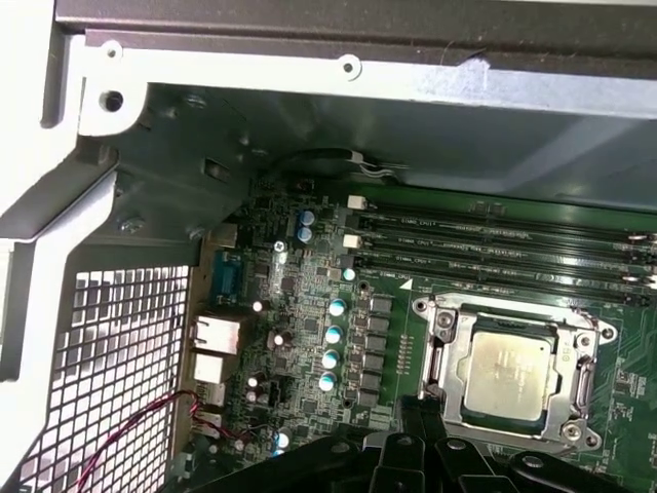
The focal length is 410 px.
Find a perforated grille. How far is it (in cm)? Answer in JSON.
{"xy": [112, 370], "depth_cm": 15.1}
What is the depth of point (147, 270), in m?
0.166
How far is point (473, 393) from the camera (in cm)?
20.7
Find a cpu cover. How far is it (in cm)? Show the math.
Position in the image: (453, 354)
Edges: (424, 359), (592, 385)
Apparent span = sqrt((592 - 424)**2 + (385 - 359)**2) = 170 px
Real span ~ 8.3 cm
Depth = focal length * real span / apparent span = 410 * 8.3 / 170 = 20.0 cm
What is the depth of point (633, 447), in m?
0.203
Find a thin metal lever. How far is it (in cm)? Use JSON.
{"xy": [585, 383], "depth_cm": 20.0}
